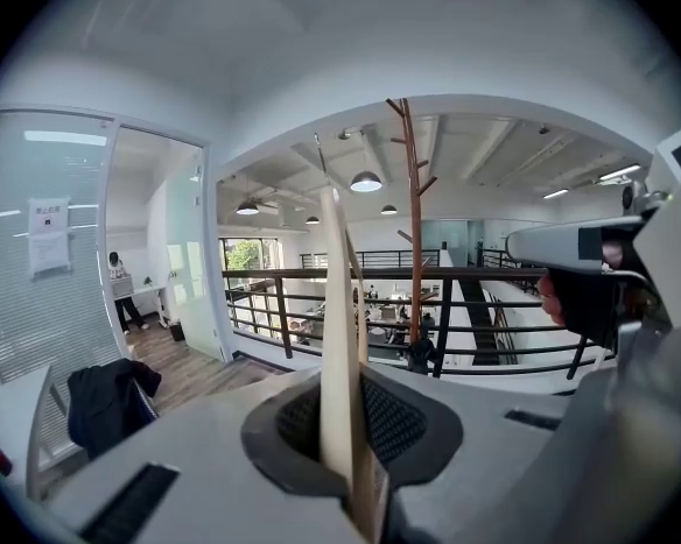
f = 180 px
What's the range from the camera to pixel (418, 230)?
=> about 0.601 m
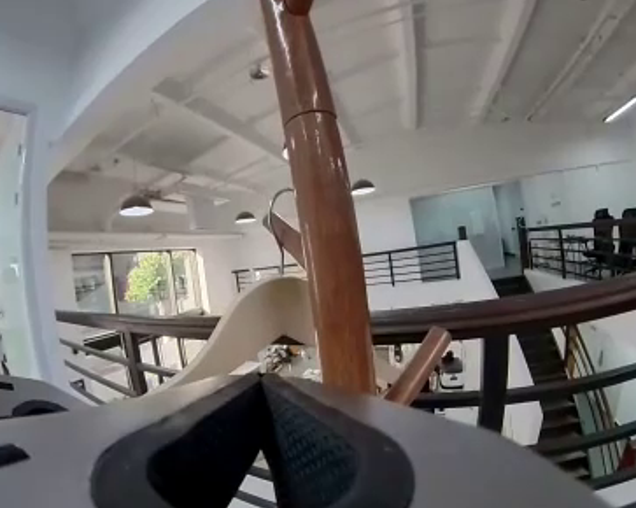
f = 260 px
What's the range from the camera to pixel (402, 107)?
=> about 4.751 m
